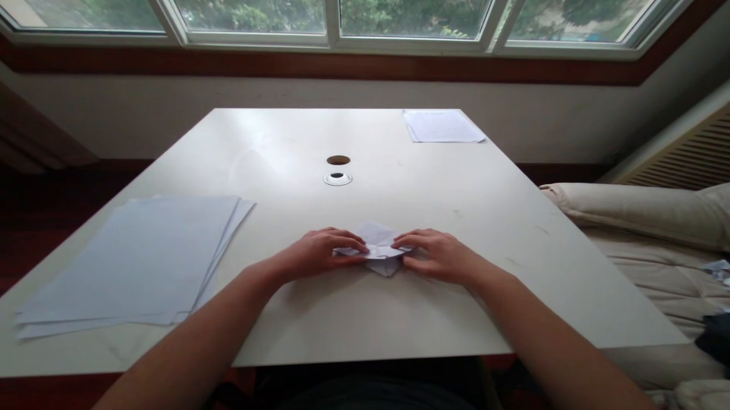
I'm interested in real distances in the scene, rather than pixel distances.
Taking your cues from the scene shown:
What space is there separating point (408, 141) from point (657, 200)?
3.248ft

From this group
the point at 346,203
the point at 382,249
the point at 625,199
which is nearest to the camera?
the point at 382,249

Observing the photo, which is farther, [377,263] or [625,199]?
[625,199]

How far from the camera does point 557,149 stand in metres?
1.617

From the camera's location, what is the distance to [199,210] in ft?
1.521

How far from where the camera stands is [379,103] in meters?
1.500

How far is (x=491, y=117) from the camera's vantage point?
156.0 centimetres

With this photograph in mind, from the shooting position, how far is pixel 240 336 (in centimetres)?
24.7

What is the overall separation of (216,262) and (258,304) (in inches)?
5.90

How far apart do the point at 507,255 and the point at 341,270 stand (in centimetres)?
27.5

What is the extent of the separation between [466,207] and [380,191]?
184 millimetres

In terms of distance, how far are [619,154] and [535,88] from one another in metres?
0.821

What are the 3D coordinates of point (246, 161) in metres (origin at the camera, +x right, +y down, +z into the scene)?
(-0.302, -0.143, 0.629)

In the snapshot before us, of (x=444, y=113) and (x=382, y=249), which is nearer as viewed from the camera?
(x=382, y=249)

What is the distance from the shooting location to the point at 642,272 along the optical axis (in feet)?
2.480

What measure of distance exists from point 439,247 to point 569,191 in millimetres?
945

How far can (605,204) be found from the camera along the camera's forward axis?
2.908ft

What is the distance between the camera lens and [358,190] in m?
0.526

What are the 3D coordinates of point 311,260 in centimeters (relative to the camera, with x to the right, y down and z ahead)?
(-7.0, 9.7, 30.0)

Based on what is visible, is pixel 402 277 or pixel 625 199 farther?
pixel 625 199

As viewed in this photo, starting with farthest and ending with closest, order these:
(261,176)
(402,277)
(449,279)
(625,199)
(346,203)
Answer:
(625,199) > (261,176) > (346,203) > (402,277) > (449,279)

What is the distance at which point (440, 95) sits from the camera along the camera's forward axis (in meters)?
1.547

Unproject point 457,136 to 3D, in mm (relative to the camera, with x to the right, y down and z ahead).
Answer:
(278, -268, 758)
